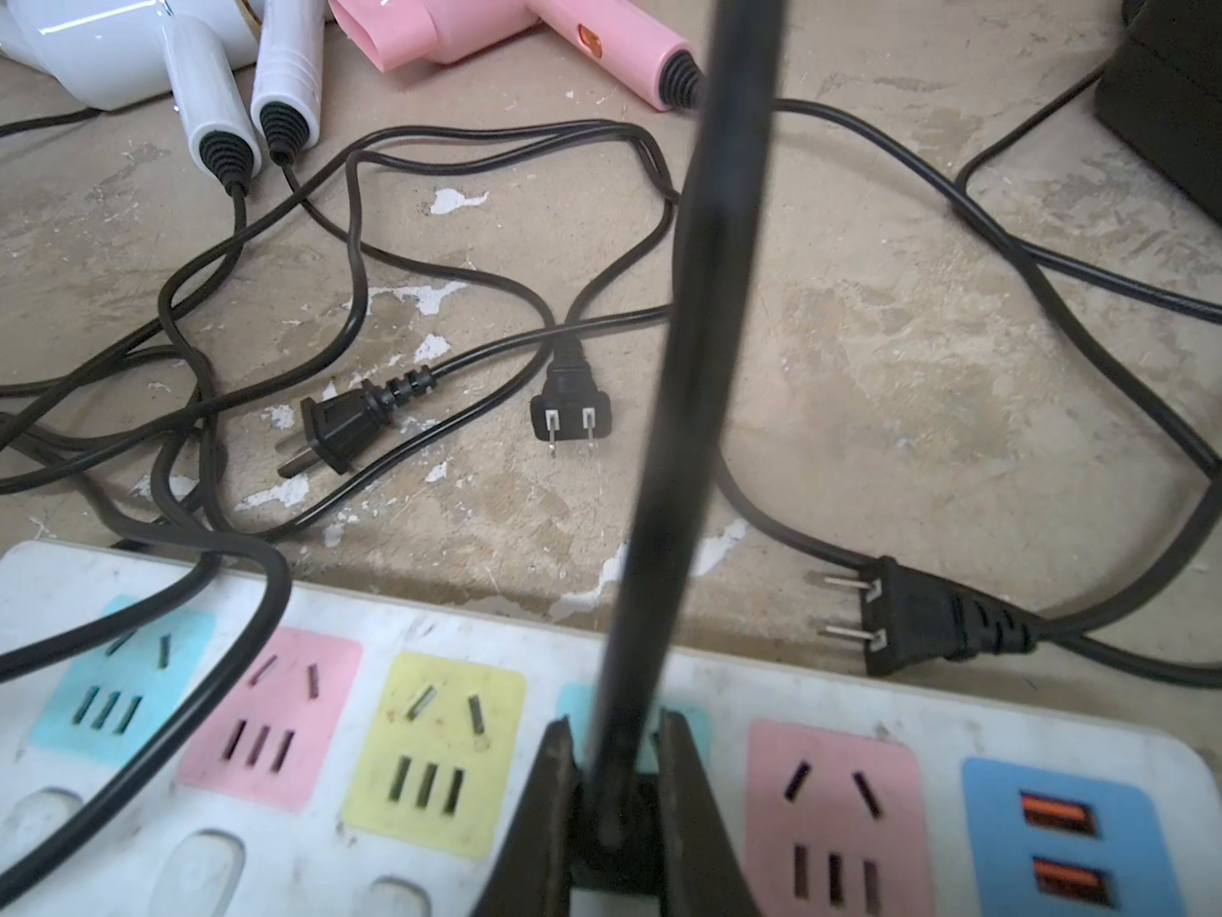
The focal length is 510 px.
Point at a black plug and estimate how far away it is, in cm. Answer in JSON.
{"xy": [571, 406], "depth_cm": 17.7}
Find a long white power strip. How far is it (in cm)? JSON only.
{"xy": [337, 797], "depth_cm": 11.1}
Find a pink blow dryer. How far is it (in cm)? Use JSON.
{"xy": [399, 30], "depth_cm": 30.2}
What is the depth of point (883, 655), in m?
0.137
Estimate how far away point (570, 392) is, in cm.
18.0
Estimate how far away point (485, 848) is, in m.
0.105
